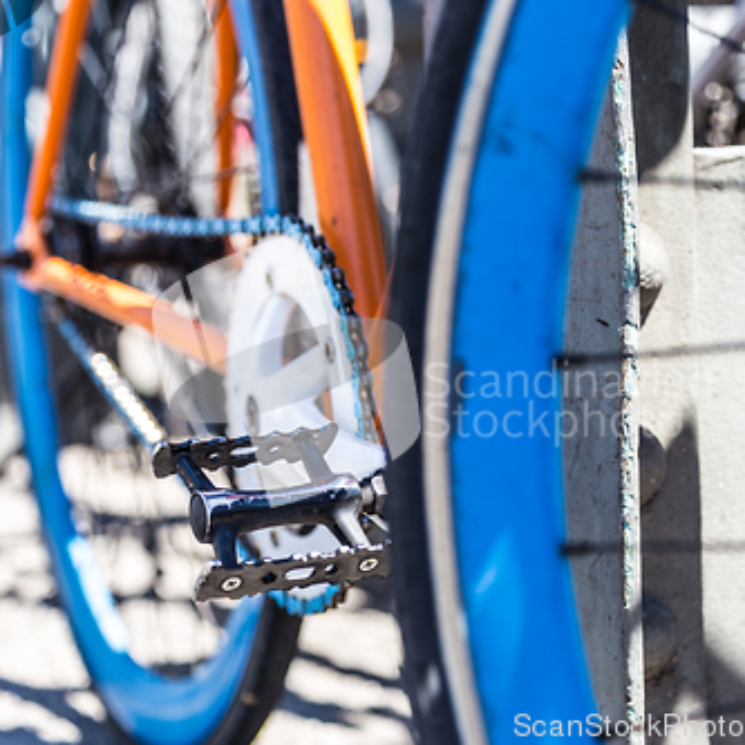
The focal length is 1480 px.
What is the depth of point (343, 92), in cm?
74.7
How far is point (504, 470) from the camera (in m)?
0.55
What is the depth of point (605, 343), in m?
0.64
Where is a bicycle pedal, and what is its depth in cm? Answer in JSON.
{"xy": [291, 573], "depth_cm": 67.8}
